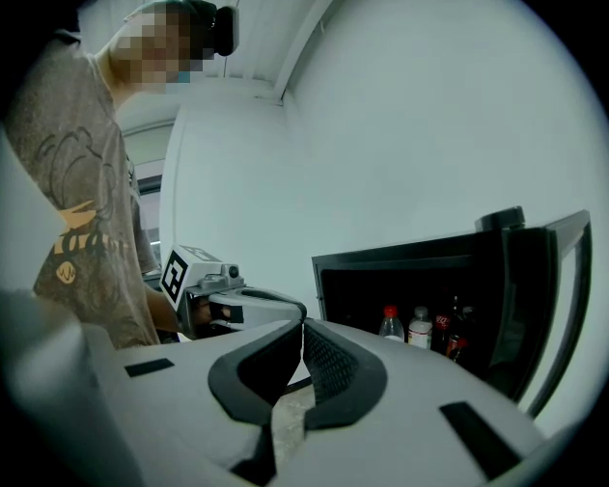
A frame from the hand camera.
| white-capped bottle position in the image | [420, 329] |
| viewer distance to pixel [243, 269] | 849 millimetres |
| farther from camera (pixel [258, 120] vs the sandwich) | Not visible |
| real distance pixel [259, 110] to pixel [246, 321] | 1682 millimetres |
